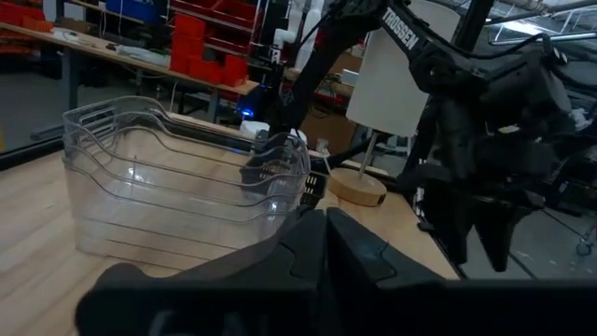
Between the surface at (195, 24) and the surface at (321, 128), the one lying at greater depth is the surface at (321, 128).
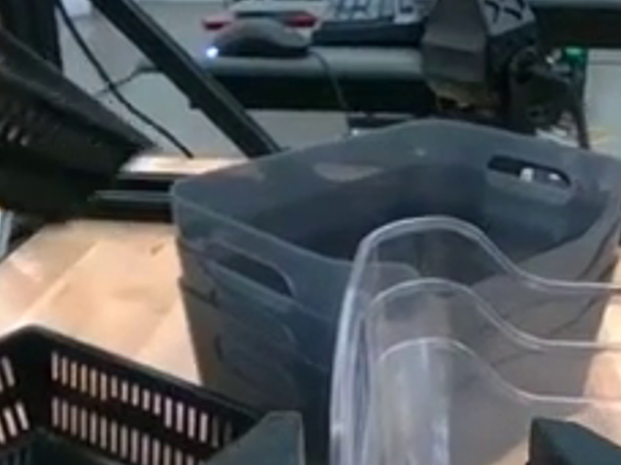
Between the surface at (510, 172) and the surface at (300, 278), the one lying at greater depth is the surface at (510, 172).
